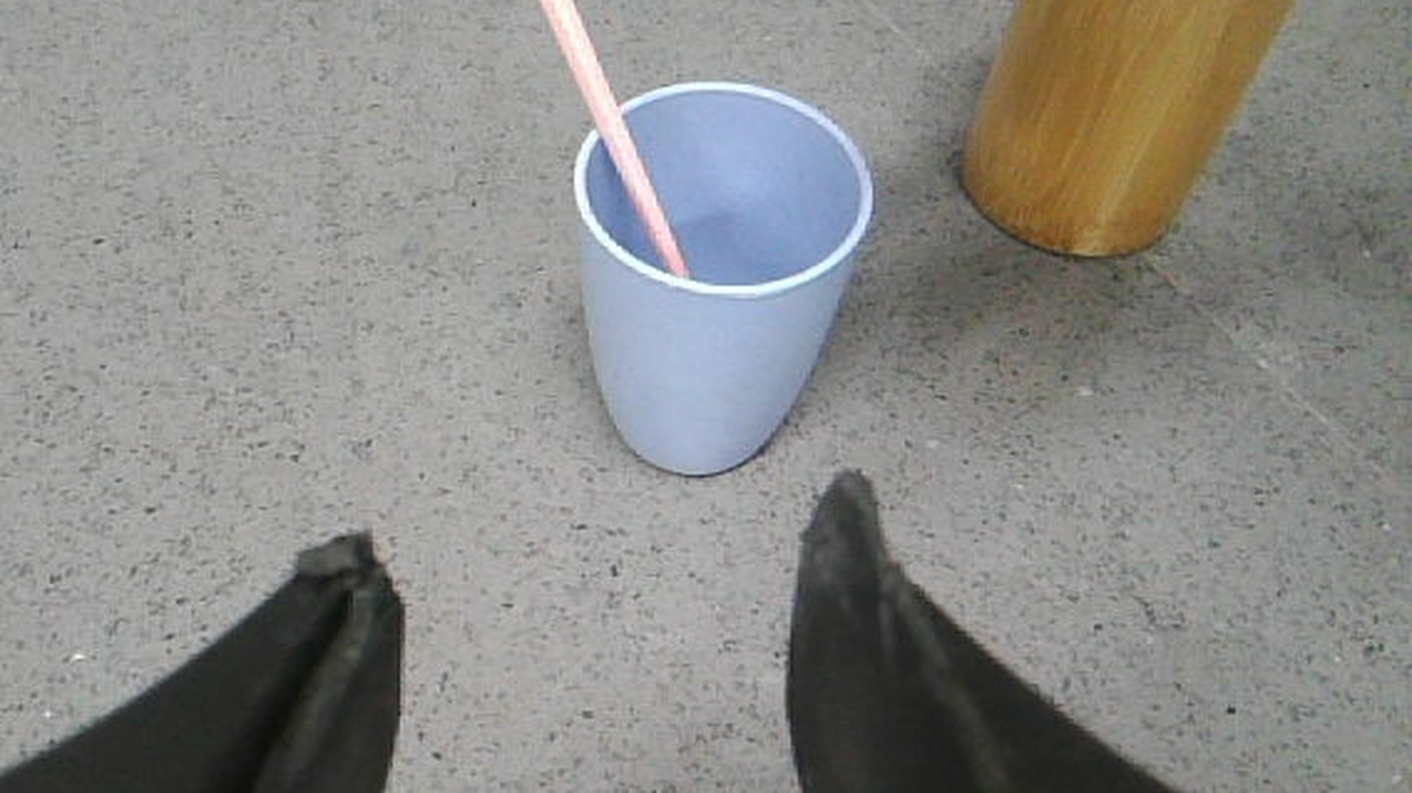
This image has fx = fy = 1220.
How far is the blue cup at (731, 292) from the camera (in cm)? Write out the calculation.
Real span ~ 11.2 cm
Edges: (715, 83), (744, 458)
Span in the image = sqrt((744 - 715)**2 + (458 - 83)**2) = 376 px
Distance from the camera = focal length * real span / span in the image = 1220 * 11.2 / 376 = 36.3 cm
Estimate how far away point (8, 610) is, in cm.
35.3
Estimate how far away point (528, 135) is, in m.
0.484
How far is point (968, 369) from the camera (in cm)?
41.6
